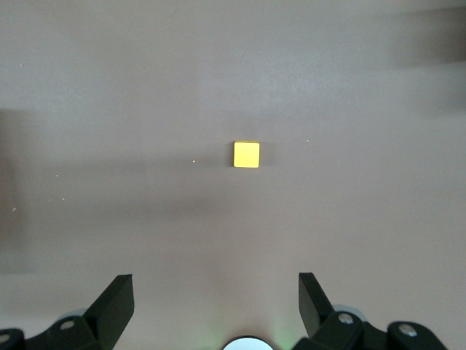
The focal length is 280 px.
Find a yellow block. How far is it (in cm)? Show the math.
Position in the image: (246, 154)
Opposite edges: (233, 154), (260, 154)
Size in the image = 260 - 233 = 27 px
Real size ~ 5.4 cm
Depth = focal length * real size / size in the image = 280 * 5.4 / 27 = 56.0 cm
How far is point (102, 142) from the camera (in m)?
0.614
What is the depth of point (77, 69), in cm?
58.1
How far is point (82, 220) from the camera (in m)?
0.656
